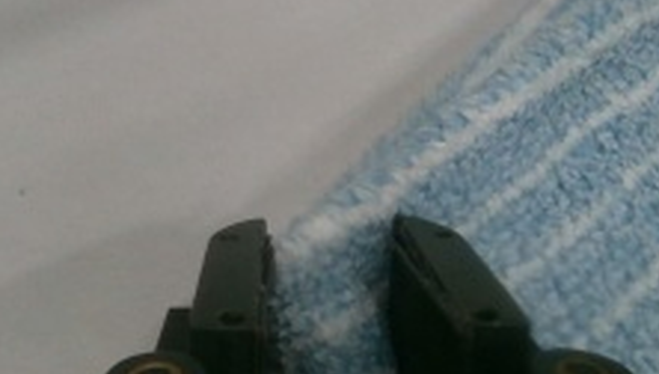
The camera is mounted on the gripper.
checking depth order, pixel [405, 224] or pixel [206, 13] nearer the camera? pixel [405, 224]
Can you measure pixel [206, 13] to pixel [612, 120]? 8 centimetres
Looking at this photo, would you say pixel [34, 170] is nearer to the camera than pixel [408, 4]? yep
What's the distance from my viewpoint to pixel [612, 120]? 11 centimetres
